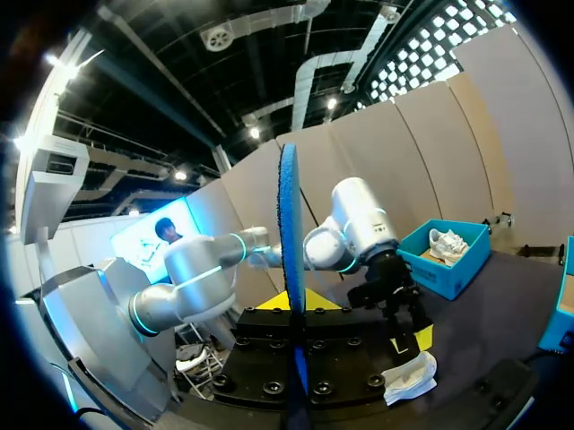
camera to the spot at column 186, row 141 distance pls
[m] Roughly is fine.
4.78 m.
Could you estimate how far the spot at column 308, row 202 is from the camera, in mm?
1736 mm.
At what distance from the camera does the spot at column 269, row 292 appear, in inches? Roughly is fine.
83 in.
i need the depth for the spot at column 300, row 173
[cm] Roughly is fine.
171 cm.
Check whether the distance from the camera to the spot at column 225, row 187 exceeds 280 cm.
No.
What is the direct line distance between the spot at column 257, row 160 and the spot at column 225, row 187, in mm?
512 mm.
